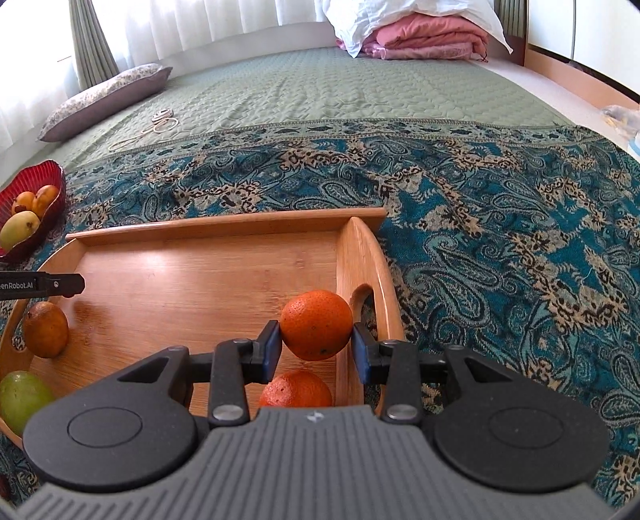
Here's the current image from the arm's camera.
Who's farther from the camera here, point (213, 204) or the orange seen at (316, 325)? Format: JSON
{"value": "point (213, 204)"}
Range to point (80, 228), in metres? Format: JSON
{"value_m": 0.325}
Now find how far point (196, 177) is from the orange seen at (316, 325). (in metres) Format: JSON
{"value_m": 0.311}
What is the depth value of point (338, 397), in metres? Format: JSON
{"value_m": 0.147}
Using depth, how far is point (396, 15) from point (80, 228), in metres? Format: JSON
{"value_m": 1.162}
distance from camera to point (395, 407), in metres? Format: JSON
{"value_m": 0.058}
How long would a straight line from point (213, 204) to point (78, 225) be, in metres? Format: JSON
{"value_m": 0.231}
